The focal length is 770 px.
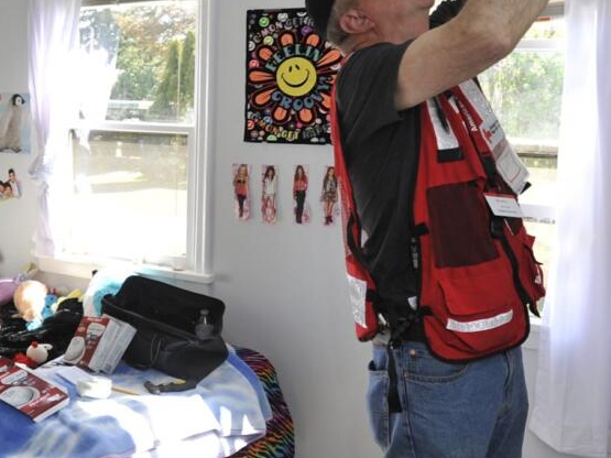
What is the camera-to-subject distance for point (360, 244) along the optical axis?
4.94 feet

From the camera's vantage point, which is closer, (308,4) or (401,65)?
(401,65)

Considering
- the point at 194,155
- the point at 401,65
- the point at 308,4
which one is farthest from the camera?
the point at 194,155

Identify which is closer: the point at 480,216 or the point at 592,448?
the point at 480,216

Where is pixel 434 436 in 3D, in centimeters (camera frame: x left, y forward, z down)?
(-21, 142, 34)

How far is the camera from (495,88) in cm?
290

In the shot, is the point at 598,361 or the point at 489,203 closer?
the point at 489,203

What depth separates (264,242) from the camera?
3.20 metres

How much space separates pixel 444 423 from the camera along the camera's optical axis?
4.64 ft

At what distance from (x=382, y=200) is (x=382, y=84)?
21cm

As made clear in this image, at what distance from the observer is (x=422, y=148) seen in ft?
4.51

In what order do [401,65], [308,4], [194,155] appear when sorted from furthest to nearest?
[194,155] → [308,4] → [401,65]

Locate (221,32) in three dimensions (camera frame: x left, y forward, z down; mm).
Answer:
(342, 3101, -812)

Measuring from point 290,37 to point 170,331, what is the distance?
3.99ft

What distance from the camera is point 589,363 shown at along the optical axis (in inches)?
109

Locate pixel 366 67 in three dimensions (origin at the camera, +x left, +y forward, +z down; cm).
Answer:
(-10, 135, -28)

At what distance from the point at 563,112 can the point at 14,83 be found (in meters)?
2.41

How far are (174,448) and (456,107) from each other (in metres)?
1.44

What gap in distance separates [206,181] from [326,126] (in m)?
0.57

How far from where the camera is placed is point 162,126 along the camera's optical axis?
3338mm

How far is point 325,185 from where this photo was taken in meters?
3.06

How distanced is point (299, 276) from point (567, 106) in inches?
46.0

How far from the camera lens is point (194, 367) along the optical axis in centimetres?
277
